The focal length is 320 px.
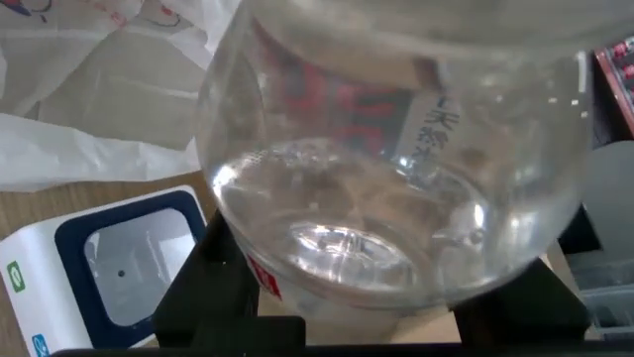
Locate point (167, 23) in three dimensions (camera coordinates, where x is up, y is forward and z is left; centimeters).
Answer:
(16.9, 35.6, 16.4)

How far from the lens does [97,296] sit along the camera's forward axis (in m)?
0.196

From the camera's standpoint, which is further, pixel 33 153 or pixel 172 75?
pixel 172 75

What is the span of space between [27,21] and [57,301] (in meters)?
0.233

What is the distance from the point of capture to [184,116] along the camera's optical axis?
351 millimetres

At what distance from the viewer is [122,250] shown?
21.4cm

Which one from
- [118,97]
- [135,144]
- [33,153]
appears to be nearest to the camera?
[33,153]

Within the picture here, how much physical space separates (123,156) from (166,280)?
0.092 metres

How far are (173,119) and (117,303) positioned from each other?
0.648ft

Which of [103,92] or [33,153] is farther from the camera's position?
[103,92]

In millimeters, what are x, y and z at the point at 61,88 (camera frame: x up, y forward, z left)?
(72, 264, 209)

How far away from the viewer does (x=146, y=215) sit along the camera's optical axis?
0.231 metres

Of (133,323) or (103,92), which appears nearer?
(133,323)

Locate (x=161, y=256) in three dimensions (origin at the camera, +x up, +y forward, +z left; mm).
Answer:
(-57, 231, 110)

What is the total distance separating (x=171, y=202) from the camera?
0.245 m

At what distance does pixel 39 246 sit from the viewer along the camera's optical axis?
18.5 centimetres

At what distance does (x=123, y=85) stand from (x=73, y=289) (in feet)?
0.672

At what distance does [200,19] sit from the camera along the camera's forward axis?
35.5 centimetres

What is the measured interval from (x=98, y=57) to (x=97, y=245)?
0.642 feet

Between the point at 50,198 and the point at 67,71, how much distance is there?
0.112 meters

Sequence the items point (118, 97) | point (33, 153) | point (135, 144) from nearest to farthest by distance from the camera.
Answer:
point (33, 153) < point (135, 144) < point (118, 97)

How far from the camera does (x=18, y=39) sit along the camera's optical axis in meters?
0.257

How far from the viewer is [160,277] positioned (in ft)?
0.743
